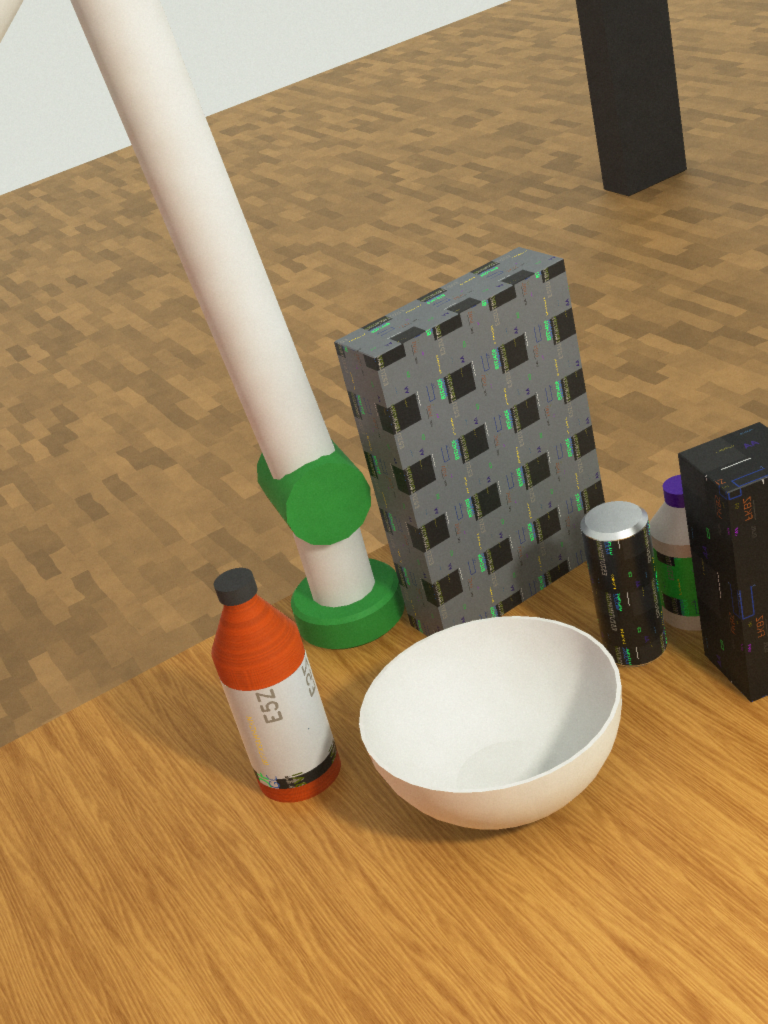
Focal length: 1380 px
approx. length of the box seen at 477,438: 11.6 in
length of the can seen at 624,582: 5.5 in
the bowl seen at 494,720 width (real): 7.6 in
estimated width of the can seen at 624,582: 2.0 in
